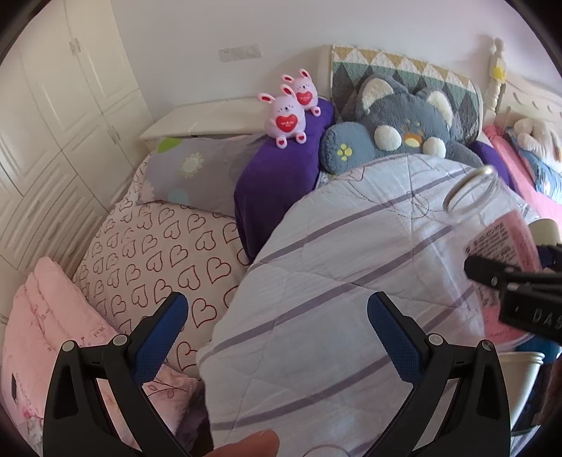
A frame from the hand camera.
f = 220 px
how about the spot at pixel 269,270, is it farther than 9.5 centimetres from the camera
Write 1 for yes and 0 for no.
1
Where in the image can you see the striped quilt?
334,281
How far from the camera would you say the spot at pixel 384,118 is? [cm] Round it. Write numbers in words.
fifty-nine centimetres
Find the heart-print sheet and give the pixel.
155,257
